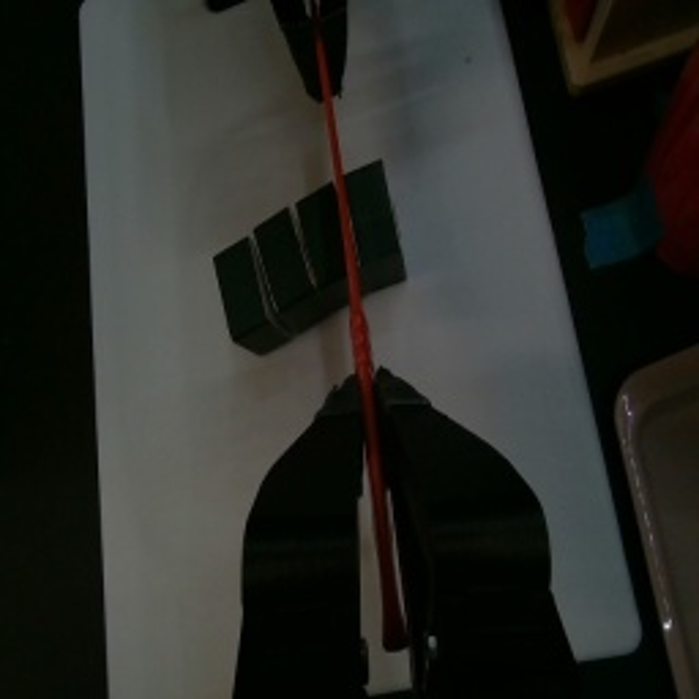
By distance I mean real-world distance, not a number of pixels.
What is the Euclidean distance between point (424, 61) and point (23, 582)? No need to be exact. 336 mm.
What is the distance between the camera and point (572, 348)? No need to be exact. 217 mm.
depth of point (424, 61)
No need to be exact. 251 mm.
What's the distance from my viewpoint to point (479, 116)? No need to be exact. 241 mm.
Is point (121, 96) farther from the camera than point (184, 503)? Yes.
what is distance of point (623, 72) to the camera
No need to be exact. 224 mm.
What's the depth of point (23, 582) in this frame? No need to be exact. 256 mm.
